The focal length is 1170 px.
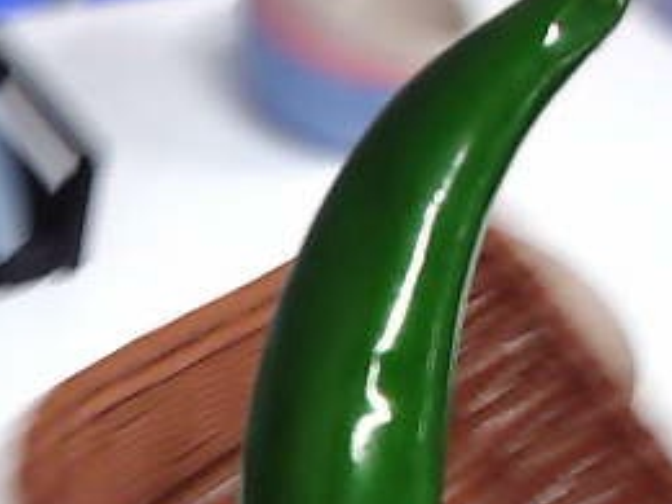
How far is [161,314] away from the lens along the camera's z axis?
0.644 m

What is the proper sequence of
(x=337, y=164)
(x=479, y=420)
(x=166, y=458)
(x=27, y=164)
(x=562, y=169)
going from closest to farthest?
(x=166, y=458) → (x=479, y=420) → (x=27, y=164) → (x=337, y=164) → (x=562, y=169)

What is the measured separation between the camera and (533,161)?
2.831 ft

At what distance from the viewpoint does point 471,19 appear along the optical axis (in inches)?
29.40

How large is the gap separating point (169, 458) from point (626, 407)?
18.6 cm

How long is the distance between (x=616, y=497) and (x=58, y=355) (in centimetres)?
29.4

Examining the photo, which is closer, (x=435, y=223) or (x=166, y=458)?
(x=435, y=223)

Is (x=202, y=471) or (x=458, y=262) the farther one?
(x=202, y=471)

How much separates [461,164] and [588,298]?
0.612 metres

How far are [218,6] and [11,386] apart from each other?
0.410 m

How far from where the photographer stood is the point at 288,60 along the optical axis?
2.392 feet

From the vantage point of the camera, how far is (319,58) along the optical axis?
2.354 ft

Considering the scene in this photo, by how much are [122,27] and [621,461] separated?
1.689 ft

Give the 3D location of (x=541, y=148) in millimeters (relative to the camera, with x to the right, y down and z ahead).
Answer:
(152, -76, 882)

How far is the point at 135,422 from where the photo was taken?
0.432 m

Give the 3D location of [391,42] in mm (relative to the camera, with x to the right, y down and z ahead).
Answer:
(33, -123, 711)

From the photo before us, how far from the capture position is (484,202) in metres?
0.131

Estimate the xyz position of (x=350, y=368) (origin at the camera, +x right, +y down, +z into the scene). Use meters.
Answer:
(0.001, 0.012, 0.119)

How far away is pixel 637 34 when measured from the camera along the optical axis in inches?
41.92

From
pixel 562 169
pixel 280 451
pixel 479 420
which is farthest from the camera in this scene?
pixel 562 169

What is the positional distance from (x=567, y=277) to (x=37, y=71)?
0.363 metres

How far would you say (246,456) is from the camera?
0.123 meters

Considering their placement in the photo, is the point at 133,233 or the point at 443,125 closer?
the point at 443,125
